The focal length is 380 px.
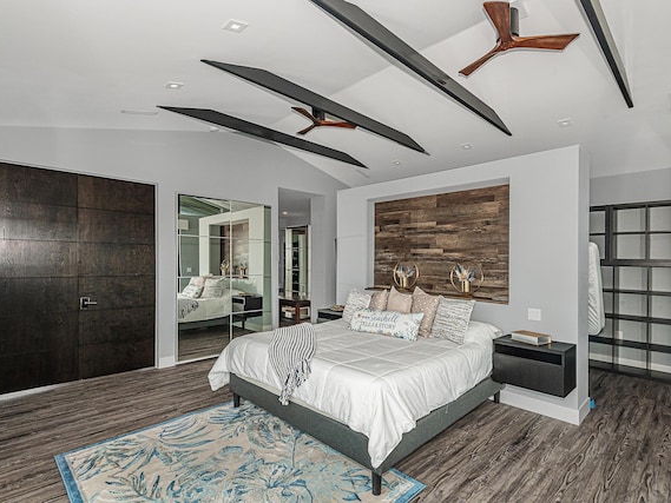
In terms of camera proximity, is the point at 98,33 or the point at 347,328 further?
the point at 347,328

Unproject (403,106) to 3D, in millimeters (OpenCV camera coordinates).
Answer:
(795, -1672, 4344)

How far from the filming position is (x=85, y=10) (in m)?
2.34

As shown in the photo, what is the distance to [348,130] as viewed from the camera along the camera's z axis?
5332 millimetres

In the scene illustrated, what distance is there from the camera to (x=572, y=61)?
317cm

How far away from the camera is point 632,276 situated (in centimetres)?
494

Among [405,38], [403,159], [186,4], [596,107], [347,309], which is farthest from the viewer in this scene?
[403,159]

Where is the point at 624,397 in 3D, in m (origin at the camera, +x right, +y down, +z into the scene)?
(3.13, 1.58, 3.97)

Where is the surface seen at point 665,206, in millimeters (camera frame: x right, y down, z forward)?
(4179, -567, 4623)

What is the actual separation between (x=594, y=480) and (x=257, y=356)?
8.92ft

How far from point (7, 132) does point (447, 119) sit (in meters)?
4.75

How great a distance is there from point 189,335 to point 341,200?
9.84 ft

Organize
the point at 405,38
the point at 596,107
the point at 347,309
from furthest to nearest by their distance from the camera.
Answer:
the point at 347,309
the point at 596,107
the point at 405,38

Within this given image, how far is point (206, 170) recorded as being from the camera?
18.5ft

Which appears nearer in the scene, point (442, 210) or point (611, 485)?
point (611, 485)

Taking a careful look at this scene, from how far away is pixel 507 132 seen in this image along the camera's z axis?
14.2 ft

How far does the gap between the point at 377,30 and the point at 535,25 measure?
123 centimetres

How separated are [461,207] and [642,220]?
2.49m

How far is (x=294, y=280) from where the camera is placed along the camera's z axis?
34.0 ft

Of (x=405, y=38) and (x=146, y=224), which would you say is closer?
(x=405, y=38)

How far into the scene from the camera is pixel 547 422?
3.43 m

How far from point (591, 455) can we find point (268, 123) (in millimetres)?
4899

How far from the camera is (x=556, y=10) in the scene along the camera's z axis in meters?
2.63
